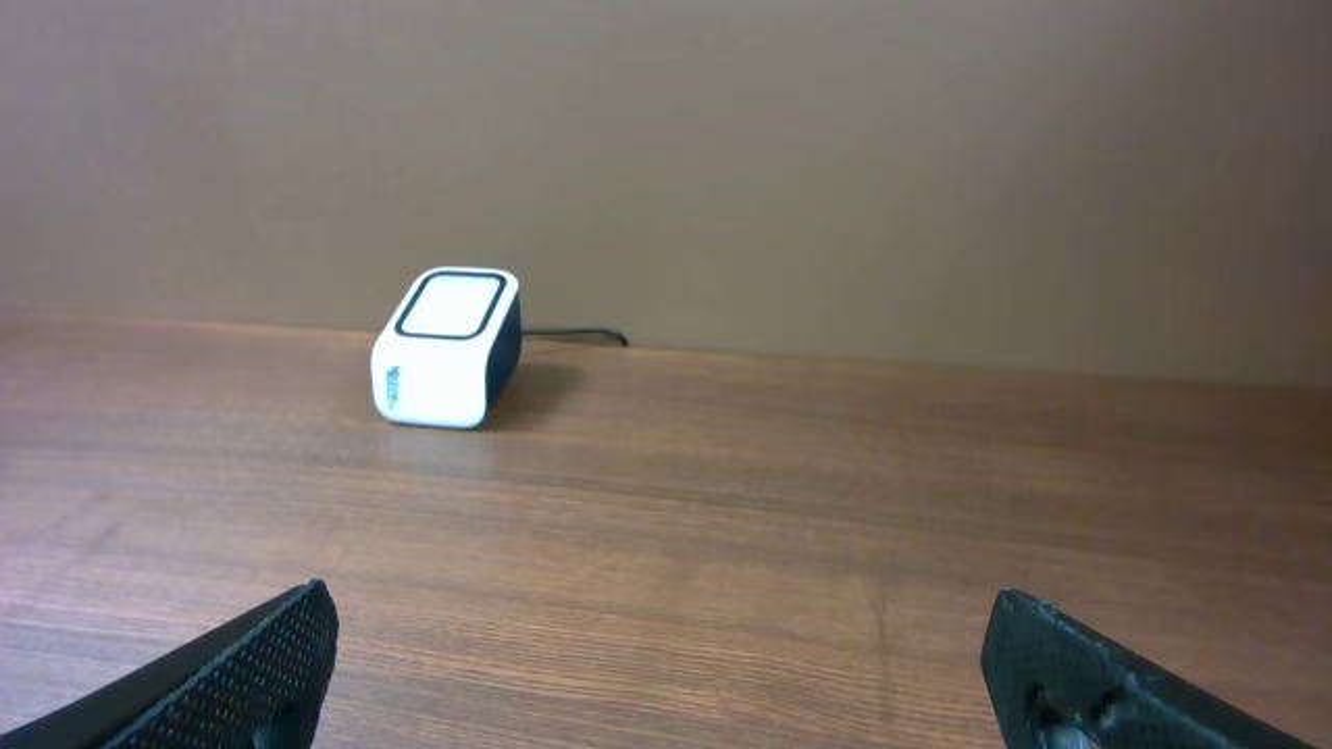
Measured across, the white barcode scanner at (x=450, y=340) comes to 4.2 inches.
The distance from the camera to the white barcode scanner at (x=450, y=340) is 19.4 inches.
